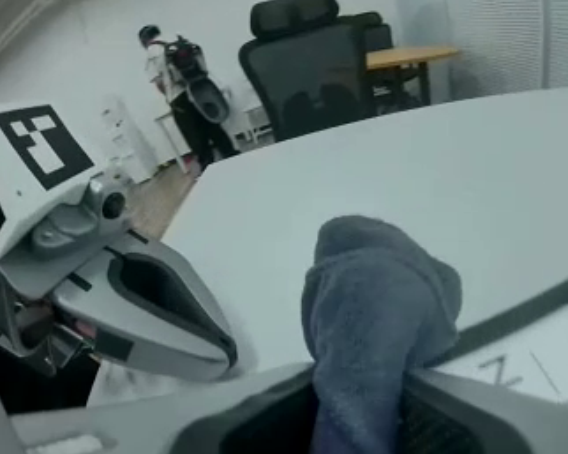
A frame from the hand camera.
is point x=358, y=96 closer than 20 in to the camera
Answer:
no
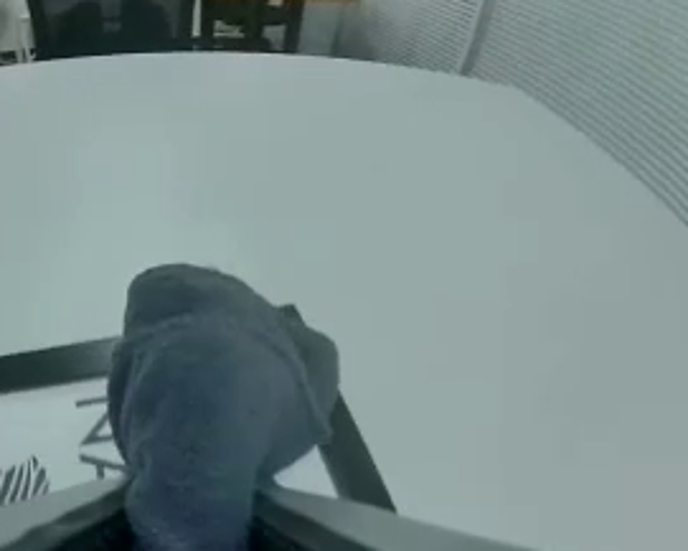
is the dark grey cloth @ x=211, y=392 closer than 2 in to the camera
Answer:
no
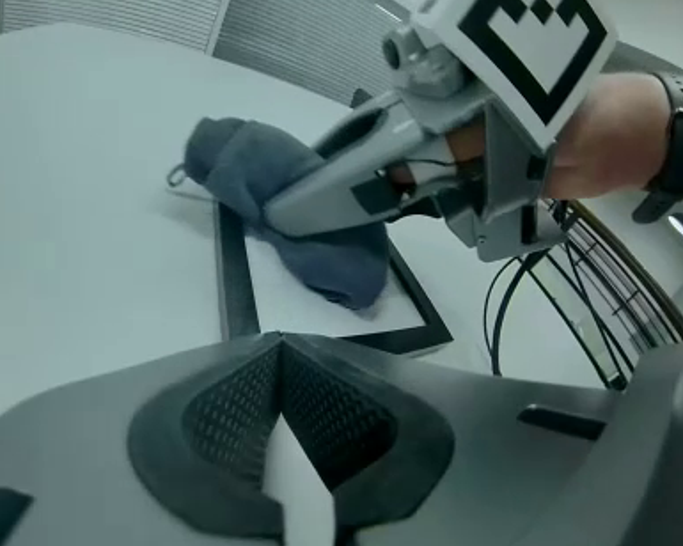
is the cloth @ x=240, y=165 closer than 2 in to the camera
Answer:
no
